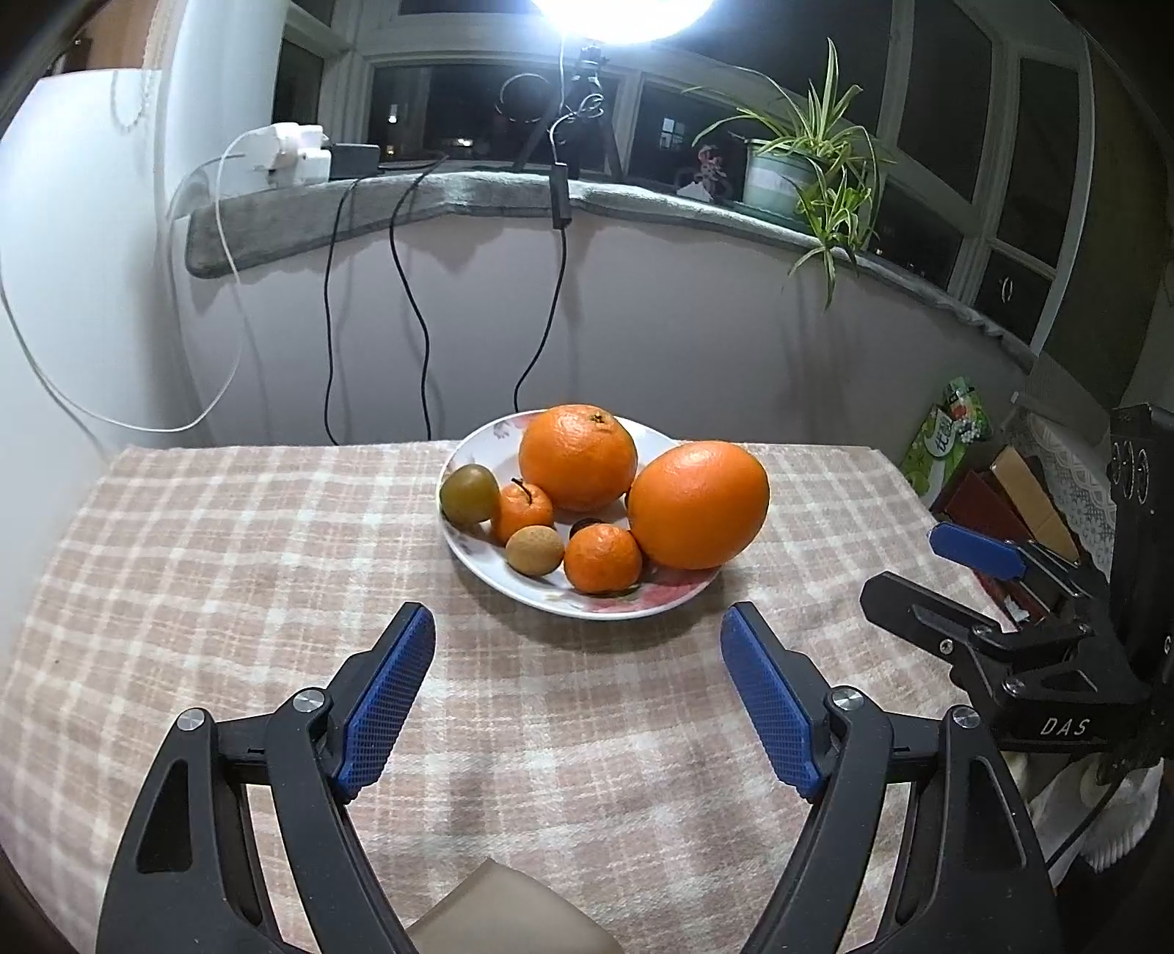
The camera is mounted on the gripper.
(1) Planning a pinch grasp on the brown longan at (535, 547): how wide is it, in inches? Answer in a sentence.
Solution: The real width of the brown longan at (535, 547) is roughly 1.1 in.
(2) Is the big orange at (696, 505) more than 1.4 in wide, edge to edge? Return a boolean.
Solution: true
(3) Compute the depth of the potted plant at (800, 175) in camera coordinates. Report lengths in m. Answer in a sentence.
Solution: The estimated depth of the potted plant at (800, 175) from the camera is 0.414 m.
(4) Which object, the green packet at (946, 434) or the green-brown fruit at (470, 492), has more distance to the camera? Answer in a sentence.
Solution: Of the green packet at (946, 434) and the green-brown fruit at (470, 492), the one sitting further away is the green packet.
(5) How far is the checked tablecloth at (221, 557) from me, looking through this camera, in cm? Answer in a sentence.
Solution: The checked tablecloth at (221, 557) lies at roughly 21.8 cm from the camera.
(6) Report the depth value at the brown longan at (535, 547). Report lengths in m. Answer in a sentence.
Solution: Along the camera's viewing axis, the brown longan at (535, 547) is 0.223 m out.
